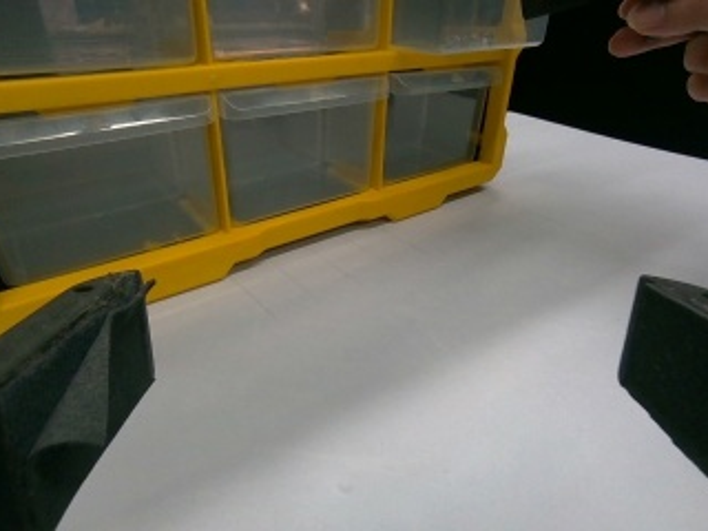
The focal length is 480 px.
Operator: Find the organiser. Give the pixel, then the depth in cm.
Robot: column 202, row 253, 27.6 centimeters
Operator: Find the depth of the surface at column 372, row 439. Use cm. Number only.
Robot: 19.6
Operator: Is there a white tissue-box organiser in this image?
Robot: Nope.
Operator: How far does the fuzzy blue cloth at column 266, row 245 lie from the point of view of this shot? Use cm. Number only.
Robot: Fuzzy blue cloth not found.
